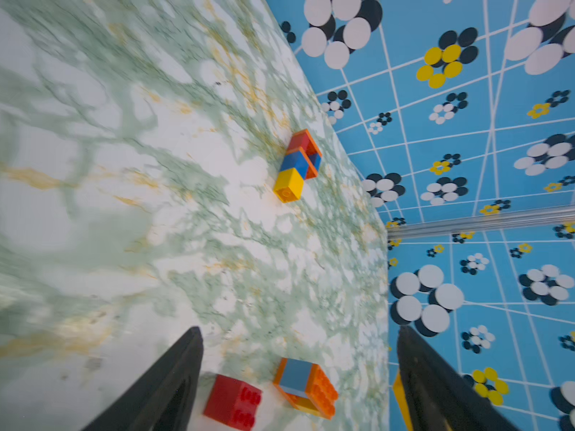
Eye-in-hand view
How far is the yellow lego brick at pixel (289, 180) from me, looking through this camera? In inches, please. Answer: Close to 14.8 in.
Set the gripper width for the yellow lego brick at pixel (289, 180): how wide is it? In inches, please. Answer: 2.1 in or so.
